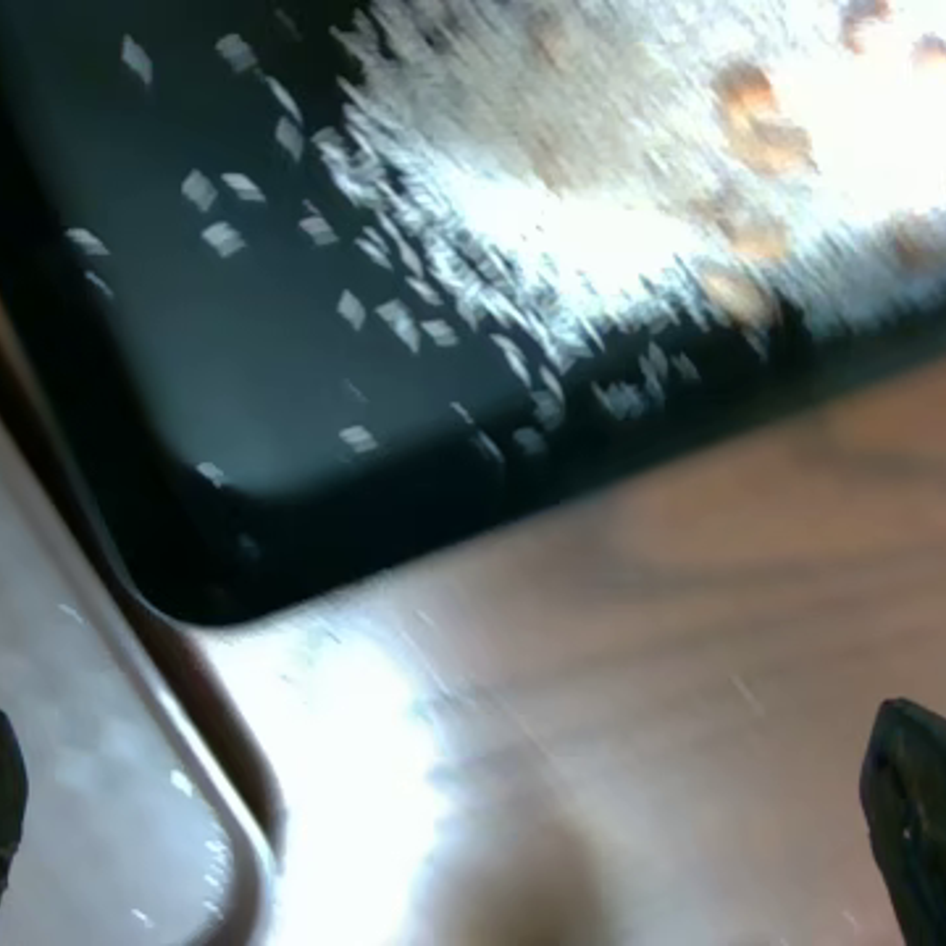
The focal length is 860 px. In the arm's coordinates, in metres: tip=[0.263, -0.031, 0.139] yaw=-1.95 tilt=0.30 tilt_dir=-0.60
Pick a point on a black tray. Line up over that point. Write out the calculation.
Black tray: at (208, 369)
Spot straight below the gripper: (394, 539)
Gap right in the image ≈ -0.049 m
Gap up in the image ≈ 0.042 m
Image right, in the arm's axes = (cos(yaw), sin(yaw)) = (cos(-1.95), sin(-1.95)) = (-0.370, -0.929)
Image up, in the arm's axes = (-sin(yaw), cos(yaw)) = (0.929, -0.370)
Move = gap right × image right + gap up × image up = -0.049 × (-0.370, -0.929) + 0.042 × (0.929, -0.370) = (0.057, 0.030) m
New position = tip + move = (0.263, -0.031) + (0.057, 0.030) = (0.320, -0.001) m
Length of the move = √(0.057² + 0.030²) = 0.064 m
Lined up already (within 0.02 m)? 0.064 ≥ 0.02, so no
